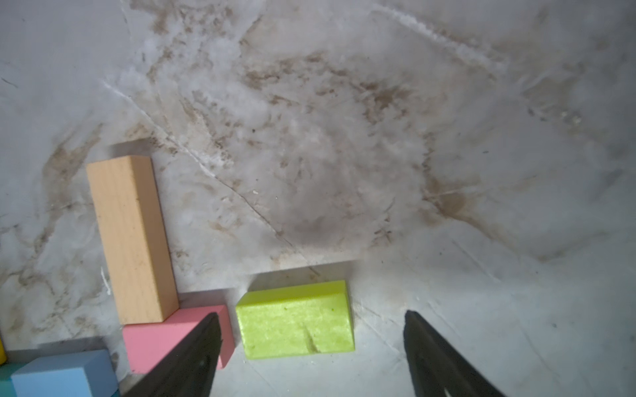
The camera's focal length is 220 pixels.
- Must the end effector translate rightward to align with the short pink block near column 165, row 339? True or false?
- false
- Must the end effector translate rightward to align with the long plain-wood bar? True or false?
- false
- What's the vertical misalignment between the gripper heading and the short pink block near column 165, row 339, seen in the wrist cam?
- down 37 mm
- How far does the arm still need to advance before the fingertips are even with the short lime-green wooden block near column 296, row 321?
- 14 mm
- sideways offset the short lime-green wooden block near column 296, row 321 vs gripper
- left 9 mm
